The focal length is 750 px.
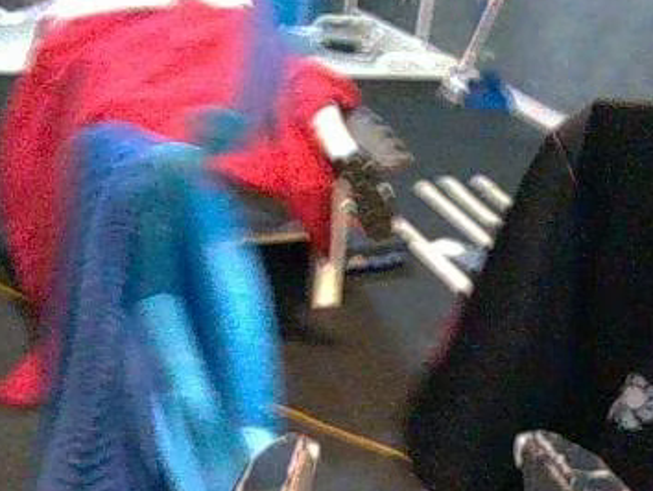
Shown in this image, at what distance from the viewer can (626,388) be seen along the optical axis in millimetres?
411

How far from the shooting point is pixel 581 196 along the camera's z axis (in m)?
0.41

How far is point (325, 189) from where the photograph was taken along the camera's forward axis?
136.8 cm

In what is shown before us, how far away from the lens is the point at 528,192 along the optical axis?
1.389 ft

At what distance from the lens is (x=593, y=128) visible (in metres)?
0.40

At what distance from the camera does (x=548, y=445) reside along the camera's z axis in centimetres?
10.2

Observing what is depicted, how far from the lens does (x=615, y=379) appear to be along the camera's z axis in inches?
16.57

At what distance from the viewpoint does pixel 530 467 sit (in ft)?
0.35
